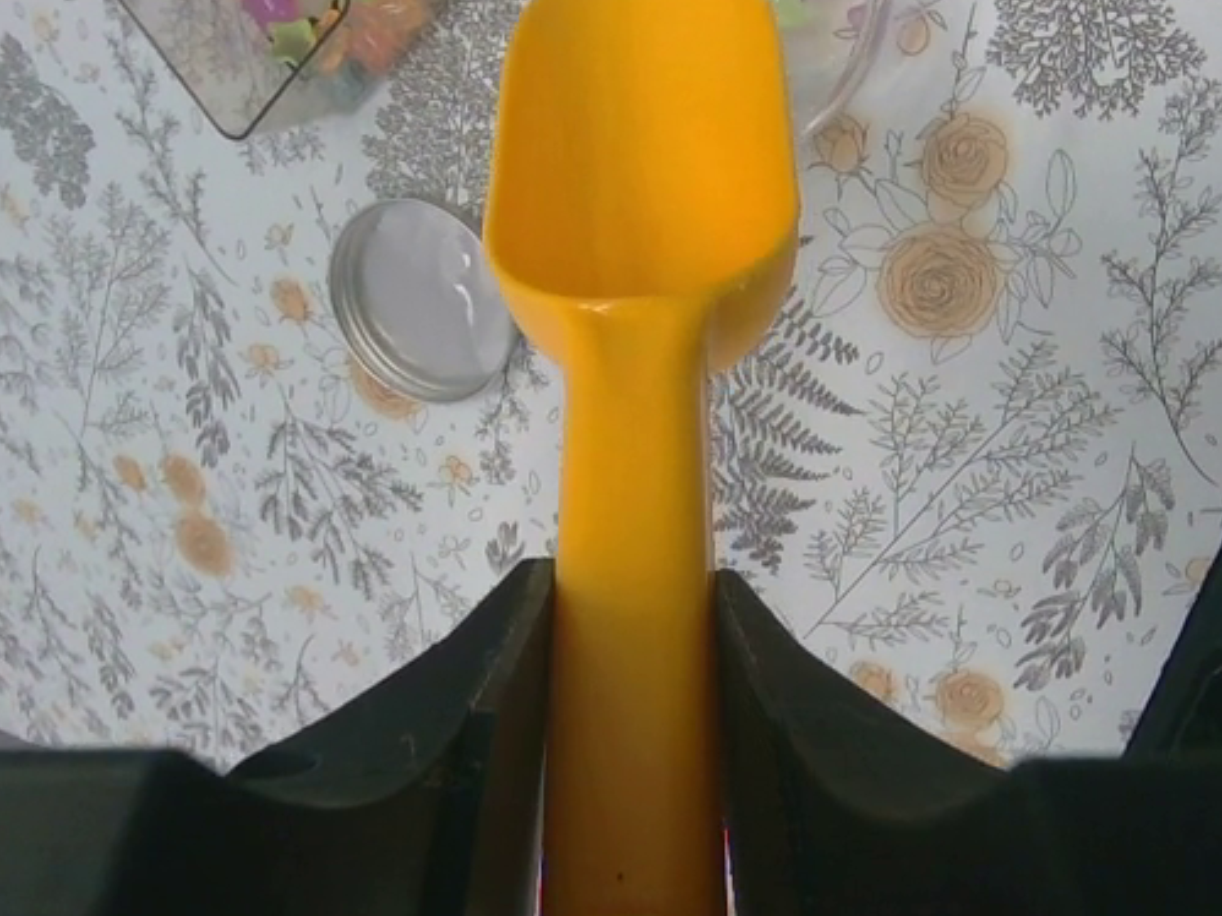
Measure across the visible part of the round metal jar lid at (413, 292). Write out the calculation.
Physical span ≈ 8.8 cm
Opposite edges: (377, 203), (457, 401)
Span in the image = √((457 - 377)² + (401 - 203)²) = 214 px
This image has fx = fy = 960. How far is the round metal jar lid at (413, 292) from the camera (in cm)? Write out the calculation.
Depth = focal length · physical span / span in the image = 960 · 8.8 / 214 = 39.5 cm
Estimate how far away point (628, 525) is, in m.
0.133
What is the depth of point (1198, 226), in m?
0.290
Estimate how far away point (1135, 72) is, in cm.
27.8
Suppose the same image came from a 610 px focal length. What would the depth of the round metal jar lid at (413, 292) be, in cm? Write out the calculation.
Depth = focal length · physical span / span in the image = 610 · 8.8 / 214 = 25.1 cm
